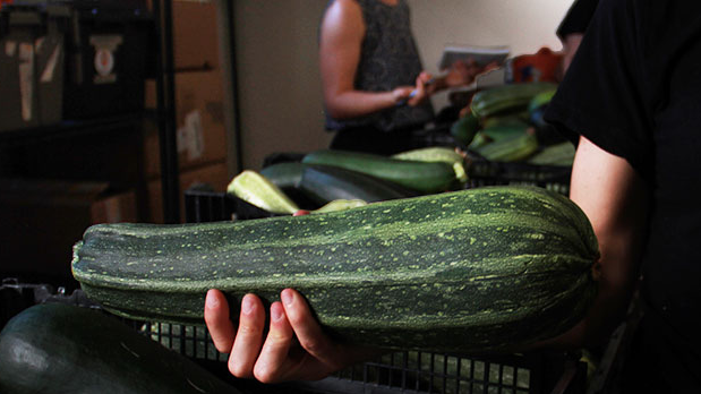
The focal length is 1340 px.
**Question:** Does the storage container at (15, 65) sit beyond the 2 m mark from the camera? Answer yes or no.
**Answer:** Yes.

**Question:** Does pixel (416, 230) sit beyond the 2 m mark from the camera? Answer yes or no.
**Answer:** No.

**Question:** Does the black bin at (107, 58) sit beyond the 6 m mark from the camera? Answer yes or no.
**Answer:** No.

